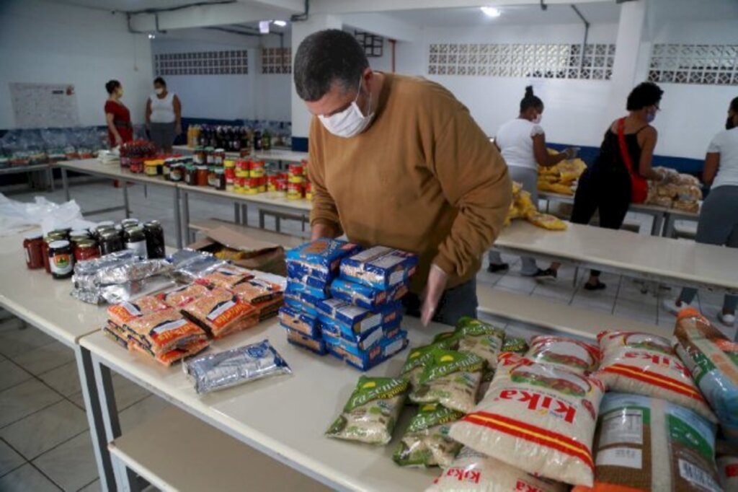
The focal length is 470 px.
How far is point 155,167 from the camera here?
4.35 metres

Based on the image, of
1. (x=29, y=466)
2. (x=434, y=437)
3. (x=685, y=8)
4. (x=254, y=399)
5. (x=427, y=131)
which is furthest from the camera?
(x=685, y=8)

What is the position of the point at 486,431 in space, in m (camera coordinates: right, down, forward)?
(0.20, 0.31, 0.80)

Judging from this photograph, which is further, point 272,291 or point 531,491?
point 272,291

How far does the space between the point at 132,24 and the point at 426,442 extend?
977 cm

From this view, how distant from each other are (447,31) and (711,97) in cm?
441

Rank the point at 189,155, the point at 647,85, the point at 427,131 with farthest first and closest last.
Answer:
the point at 189,155, the point at 647,85, the point at 427,131

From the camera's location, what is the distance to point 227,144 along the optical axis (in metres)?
5.64

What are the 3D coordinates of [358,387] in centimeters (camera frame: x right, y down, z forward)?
(-2, 33, 111)

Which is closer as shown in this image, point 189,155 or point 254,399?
point 254,399

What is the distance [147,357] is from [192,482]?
0.37 metres

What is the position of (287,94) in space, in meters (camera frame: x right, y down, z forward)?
(-1.82, -3.35, 10.51)

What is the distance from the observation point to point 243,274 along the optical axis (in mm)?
1688

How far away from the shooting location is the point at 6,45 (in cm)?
718

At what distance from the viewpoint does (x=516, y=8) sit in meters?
6.50

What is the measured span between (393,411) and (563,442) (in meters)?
0.38

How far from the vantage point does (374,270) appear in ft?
4.02

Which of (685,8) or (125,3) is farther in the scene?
(125,3)

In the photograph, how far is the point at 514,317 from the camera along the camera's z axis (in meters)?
2.37

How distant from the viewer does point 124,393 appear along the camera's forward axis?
2.52 m

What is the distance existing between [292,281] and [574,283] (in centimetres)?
367

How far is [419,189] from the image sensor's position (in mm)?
1461

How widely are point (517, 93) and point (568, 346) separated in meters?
8.13
